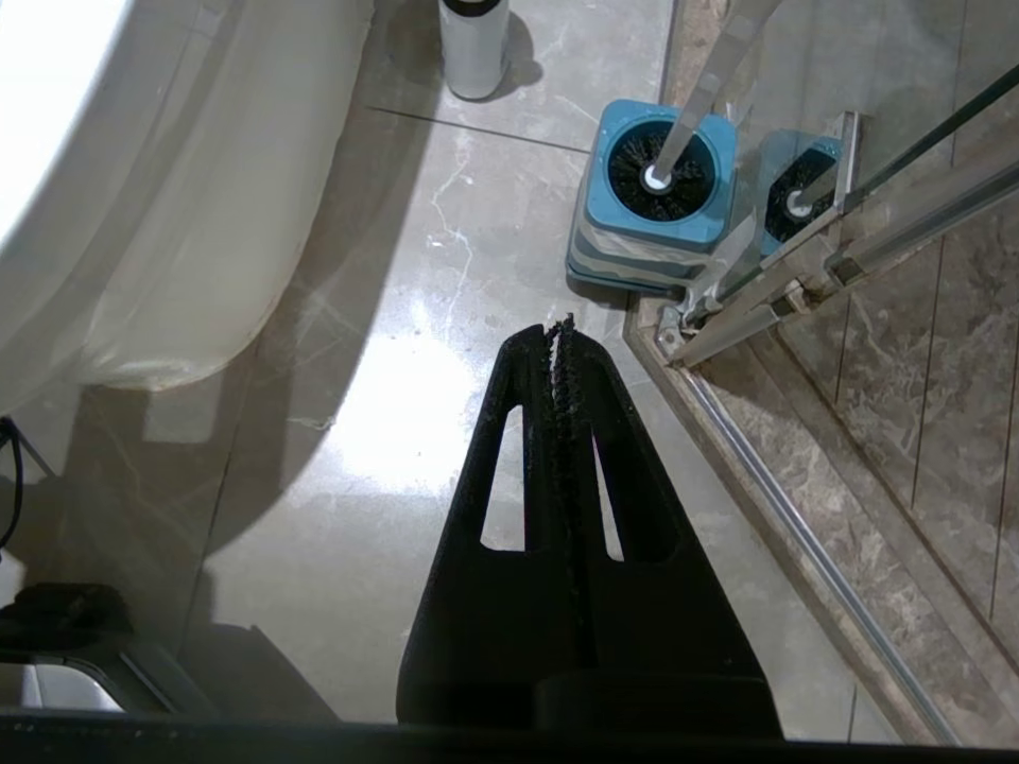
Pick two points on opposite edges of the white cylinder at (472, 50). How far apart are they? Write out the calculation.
Physical size ≈ 5.2 cm
Edges: (442, 50), (506, 50)
Size in pixels = 506 − 442 = 64 px
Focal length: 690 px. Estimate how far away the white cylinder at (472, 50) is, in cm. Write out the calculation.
Distance from the camera = focal length × physical size / size in pixels = 690 × 5.2 / 64 = 56.1 cm
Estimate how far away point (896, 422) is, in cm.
55.5
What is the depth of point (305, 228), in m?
0.595
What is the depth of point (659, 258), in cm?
48.4
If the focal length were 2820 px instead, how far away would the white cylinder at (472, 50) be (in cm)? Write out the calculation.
Distance from the camera = focal length × physical size / size in pixels = 2820 × 5.2 / 64 = 229.1 cm
